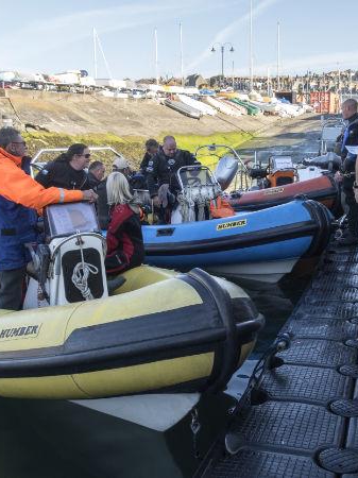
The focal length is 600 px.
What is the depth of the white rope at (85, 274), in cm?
397.9
